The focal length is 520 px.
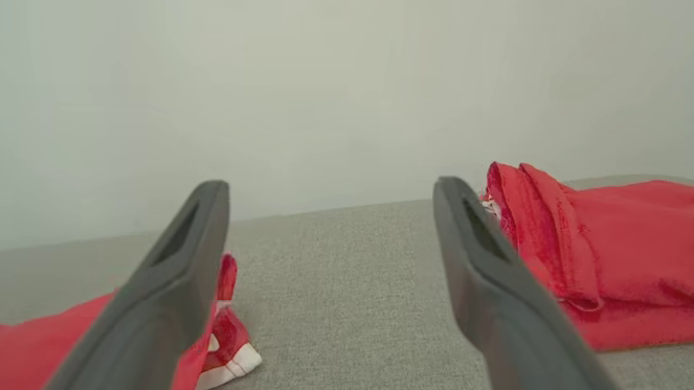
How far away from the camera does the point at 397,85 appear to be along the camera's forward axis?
0.609m

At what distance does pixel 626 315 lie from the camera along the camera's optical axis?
287 mm

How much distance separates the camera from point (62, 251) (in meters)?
0.468

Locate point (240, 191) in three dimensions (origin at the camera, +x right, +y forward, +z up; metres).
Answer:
(-0.139, 0.660, 0.005)

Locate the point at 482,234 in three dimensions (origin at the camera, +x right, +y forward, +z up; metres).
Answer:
(0.025, 0.097, -0.007)

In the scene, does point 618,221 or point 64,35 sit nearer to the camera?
point 618,221

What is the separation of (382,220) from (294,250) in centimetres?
8.7

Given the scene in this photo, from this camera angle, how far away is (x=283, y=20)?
1.906ft

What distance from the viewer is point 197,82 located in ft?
1.995

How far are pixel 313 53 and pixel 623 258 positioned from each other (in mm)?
411

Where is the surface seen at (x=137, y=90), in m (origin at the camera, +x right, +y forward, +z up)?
(-0.254, 0.612, 0.127)

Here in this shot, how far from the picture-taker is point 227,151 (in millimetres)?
642

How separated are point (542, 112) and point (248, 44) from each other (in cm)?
36.4

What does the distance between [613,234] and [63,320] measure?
332mm

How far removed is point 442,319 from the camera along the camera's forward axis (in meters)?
0.317

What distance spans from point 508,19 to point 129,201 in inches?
20.59

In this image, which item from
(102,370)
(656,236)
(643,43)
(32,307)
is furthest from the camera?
(643,43)

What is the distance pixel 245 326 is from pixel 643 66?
0.550 m

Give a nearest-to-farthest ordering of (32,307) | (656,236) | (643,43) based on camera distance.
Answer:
(656,236) < (32,307) < (643,43)

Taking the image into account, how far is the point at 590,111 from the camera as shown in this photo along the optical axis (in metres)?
0.621

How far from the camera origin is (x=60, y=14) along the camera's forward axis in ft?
1.898

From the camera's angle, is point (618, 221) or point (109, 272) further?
point (109, 272)
